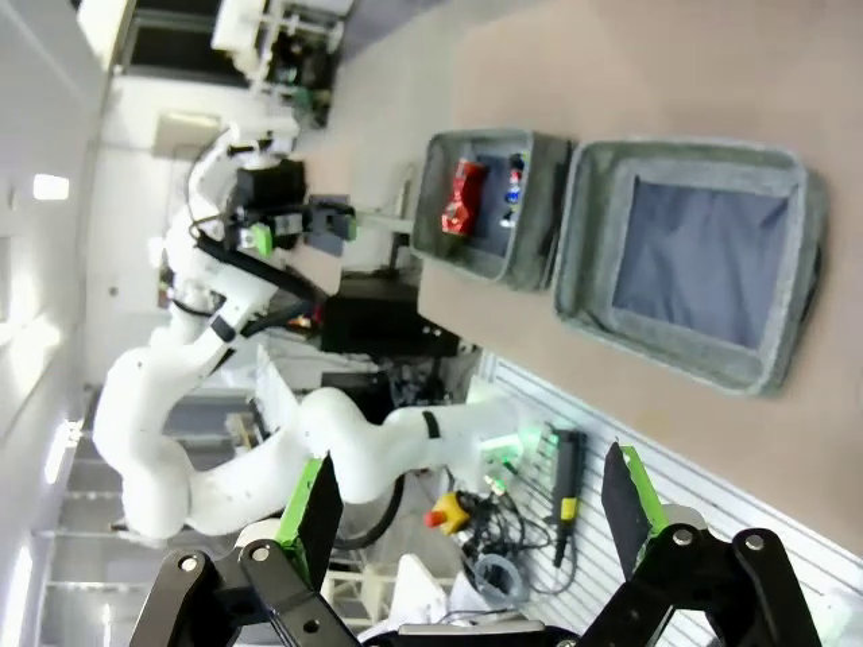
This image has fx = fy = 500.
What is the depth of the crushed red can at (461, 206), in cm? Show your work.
Actual size ≈ 12.7 cm
Endpoints: (454, 233), (475, 162)
Size in pixels = √((475 - 454)² + (233 - 162)²) = 74 px
Distance = focal length · actual size / size in pixels = 500 · 12.7 / 74 = 85.8 cm
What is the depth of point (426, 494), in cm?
274.6
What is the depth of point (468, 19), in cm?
258.1
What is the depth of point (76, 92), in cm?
342.0
